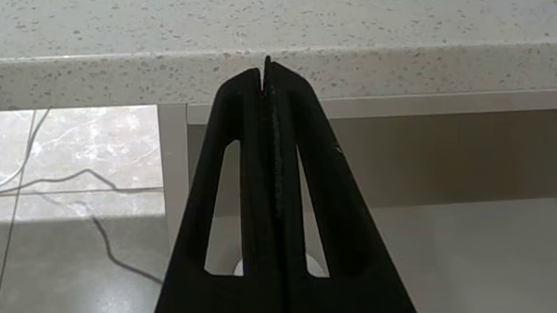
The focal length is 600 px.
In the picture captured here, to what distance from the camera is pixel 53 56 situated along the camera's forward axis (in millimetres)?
318

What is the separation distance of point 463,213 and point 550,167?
0.154 meters

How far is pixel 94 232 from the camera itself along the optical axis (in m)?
1.249

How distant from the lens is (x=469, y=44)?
1.174 ft

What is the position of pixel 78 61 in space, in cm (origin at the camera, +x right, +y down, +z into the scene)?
(-11.2, -5.3, 31.9)

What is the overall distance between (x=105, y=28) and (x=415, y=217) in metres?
0.507

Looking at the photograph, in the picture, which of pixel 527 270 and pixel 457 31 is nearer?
pixel 457 31

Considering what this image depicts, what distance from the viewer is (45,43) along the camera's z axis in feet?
1.074

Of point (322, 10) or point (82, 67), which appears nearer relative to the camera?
point (82, 67)

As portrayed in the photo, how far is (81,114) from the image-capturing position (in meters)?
1.452

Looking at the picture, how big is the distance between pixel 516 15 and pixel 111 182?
1.100 meters

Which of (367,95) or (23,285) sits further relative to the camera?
(23,285)

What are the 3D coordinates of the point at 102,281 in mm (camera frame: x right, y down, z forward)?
(-353, 249, 1182)

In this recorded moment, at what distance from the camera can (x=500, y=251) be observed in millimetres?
732

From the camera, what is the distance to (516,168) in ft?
2.688

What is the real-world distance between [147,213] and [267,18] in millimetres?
995

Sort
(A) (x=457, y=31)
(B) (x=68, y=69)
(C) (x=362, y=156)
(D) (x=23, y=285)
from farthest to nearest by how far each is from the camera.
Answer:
1. (D) (x=23, y=285)
2. (C) (x=362, y=156)
3. (A) (x=457, y=31)
4. (B) (x=68, y=69)

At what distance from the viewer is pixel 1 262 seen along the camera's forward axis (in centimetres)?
118.5

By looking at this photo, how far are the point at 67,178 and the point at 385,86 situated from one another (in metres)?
1.113

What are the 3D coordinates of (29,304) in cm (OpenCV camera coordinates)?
(-48.6, 28.6, 113.8)

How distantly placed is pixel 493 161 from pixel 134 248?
738 mm

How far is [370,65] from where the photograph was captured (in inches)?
13.89

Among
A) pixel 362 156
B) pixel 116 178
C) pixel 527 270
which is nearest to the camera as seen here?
pixel 527 270
